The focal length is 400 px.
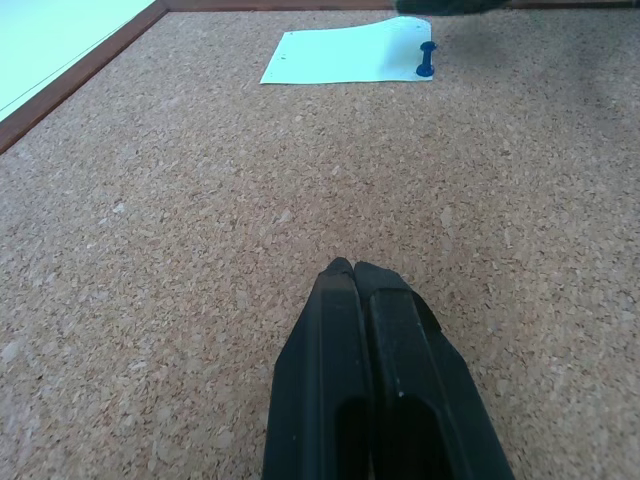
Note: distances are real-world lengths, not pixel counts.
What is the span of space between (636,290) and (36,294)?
16.7 centimetres

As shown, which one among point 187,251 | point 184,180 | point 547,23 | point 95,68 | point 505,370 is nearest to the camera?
point 505,370

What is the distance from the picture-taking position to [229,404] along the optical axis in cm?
9.1

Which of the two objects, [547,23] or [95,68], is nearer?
[547,23]

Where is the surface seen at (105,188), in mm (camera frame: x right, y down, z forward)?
(-81, -21, 146)

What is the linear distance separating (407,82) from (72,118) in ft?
0.509

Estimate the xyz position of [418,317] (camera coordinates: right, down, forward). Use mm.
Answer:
(19, 14, 76)

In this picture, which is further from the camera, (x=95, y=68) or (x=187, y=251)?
(x=95, y=68)

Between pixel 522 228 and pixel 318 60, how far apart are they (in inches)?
4.92

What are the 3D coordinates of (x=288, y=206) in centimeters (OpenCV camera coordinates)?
(-1.0, -1.2, 12.8)

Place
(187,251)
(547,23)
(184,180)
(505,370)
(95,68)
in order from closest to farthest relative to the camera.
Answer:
(505,370)
(187,251)
(184,180)
(547,23)
(95,68)

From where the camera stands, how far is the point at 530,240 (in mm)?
108

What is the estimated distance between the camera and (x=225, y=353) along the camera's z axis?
9.9 centimetres

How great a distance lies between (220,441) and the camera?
0.283ft

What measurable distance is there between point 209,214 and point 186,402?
61mm

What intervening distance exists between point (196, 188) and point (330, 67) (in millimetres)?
88

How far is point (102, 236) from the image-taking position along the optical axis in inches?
5.15

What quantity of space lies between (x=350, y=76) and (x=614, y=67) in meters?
0.104

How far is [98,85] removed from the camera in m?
0.200

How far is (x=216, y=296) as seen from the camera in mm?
110

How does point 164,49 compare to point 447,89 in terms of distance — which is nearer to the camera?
point 447,89

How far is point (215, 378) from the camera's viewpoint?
95mm

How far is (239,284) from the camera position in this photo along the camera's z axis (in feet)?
0.366
